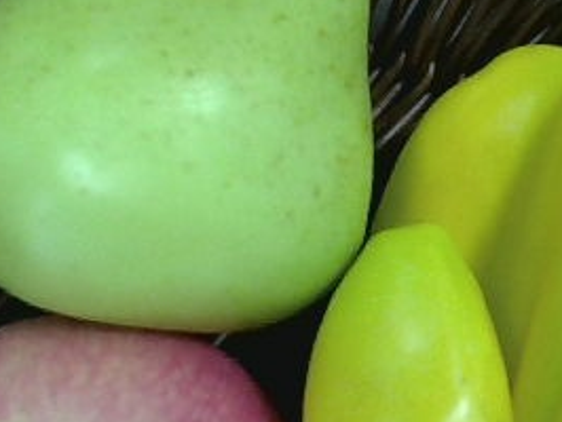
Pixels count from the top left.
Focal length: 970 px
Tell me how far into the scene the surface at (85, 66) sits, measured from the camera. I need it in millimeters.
The depth is 143 mm.
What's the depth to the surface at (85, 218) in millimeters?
Its depth is about 144 mm.
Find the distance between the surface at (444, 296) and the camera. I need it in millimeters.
The depth is 141 mm.
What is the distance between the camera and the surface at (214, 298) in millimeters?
About 152 mm.
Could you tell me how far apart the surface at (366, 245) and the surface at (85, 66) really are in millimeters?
Straight line: 52 mm.
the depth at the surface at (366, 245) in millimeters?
I'd say 159 mm.
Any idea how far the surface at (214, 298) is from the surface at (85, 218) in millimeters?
About 23 mm, straight-line.
